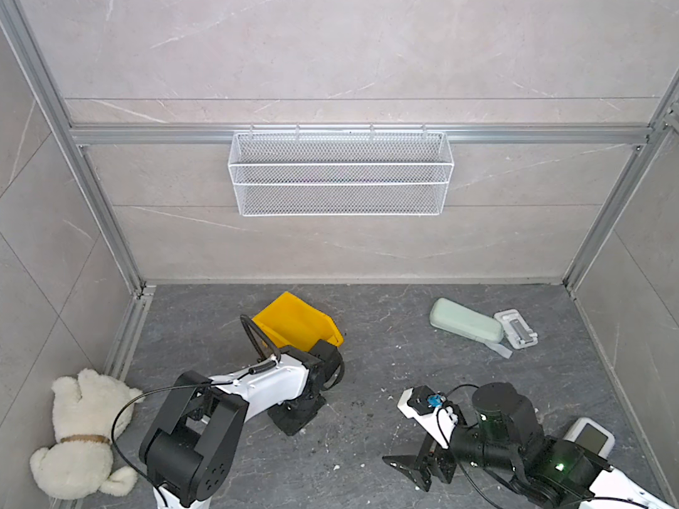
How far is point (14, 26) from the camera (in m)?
0.776
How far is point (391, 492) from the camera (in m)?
0.877
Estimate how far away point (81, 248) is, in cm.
104.4
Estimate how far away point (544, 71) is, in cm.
86.5
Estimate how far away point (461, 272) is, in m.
1.264
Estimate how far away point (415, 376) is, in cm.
104.9
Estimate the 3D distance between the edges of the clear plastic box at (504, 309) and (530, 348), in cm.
11.3
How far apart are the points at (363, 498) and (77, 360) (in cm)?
68.5
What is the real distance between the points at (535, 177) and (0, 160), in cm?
106.2
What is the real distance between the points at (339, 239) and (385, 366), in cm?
34.5
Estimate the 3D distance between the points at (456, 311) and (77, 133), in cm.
92.6
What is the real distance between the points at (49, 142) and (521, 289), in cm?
114.4
